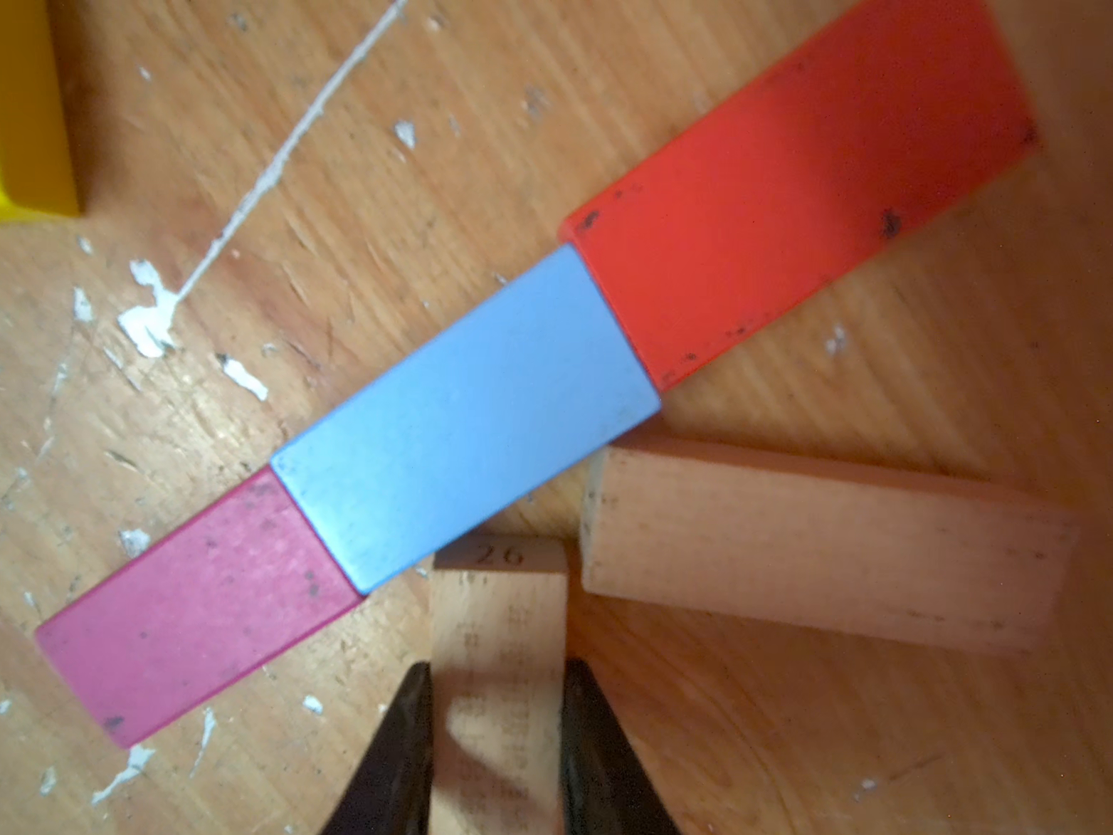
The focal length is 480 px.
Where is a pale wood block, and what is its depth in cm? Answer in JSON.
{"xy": [500, 613], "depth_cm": 8.4}
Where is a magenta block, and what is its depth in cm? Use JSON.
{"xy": [191, 599], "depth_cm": 8.8}
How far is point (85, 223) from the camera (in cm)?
9.3
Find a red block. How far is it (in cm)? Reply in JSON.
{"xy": [792, 186], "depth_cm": 7.0}
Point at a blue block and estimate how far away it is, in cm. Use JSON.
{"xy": [465, 414], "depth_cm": 7.8}
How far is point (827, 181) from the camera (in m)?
0.069
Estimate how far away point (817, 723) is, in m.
0.101
